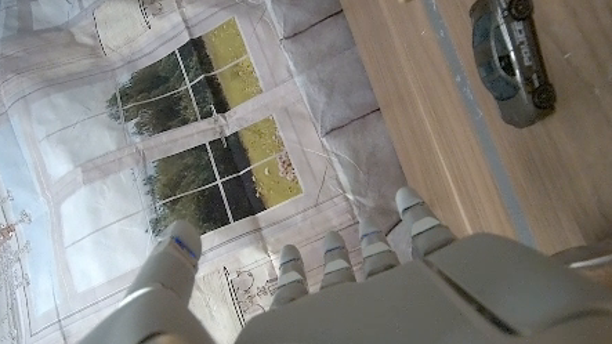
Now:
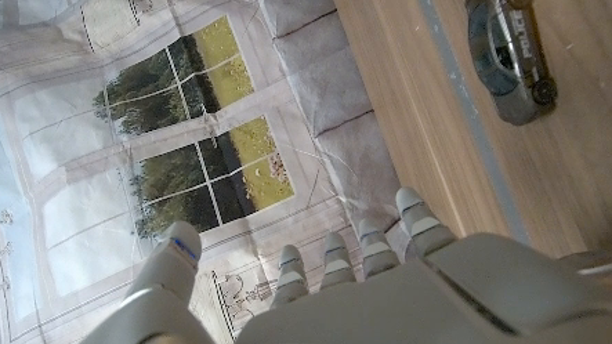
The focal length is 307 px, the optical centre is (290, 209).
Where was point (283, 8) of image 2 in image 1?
[290, 10]
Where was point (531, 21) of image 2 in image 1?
[531, 31]
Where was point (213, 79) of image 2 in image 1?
[222, 80]
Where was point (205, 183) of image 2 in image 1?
[216, 182]
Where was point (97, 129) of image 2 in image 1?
[111, 130]
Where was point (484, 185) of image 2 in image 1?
[488, 183]
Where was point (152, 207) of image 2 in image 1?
[165, 206]
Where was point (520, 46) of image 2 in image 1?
[521, 54]
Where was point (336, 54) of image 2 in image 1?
[343, 54]
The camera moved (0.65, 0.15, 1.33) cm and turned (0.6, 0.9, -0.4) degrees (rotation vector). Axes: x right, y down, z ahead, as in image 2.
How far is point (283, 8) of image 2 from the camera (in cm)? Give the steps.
Match in image 1: (290, 10)
Lens distortion: small, but non-square pixels can throw off triangulation
Depth ≈ 55.5 cm
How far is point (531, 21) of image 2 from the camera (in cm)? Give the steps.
Match in image 1: (531, 31)
Lens distortion: small, but non-square pixels can throw off triangulation
Depth ≈ 15.3 cm
